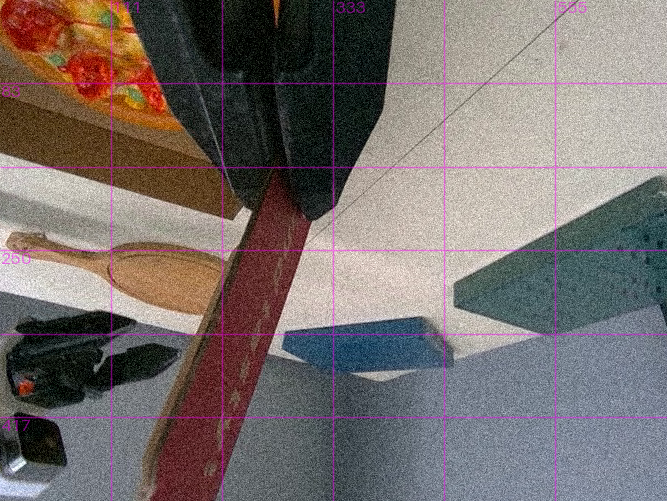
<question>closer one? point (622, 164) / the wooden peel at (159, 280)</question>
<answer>Point (622, 164)</answer>
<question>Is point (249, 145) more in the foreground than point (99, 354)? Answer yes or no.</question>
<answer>Yes</answer>
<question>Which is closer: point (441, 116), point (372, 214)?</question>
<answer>Point (441, 116)</answer>
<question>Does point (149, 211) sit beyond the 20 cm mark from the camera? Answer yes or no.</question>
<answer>Yes</answer>
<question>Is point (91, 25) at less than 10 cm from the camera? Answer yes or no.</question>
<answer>No</answer>
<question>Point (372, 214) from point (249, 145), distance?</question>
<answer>34.0 cm</answer>
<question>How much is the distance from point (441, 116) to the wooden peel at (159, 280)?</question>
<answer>40.9 cm</answer>
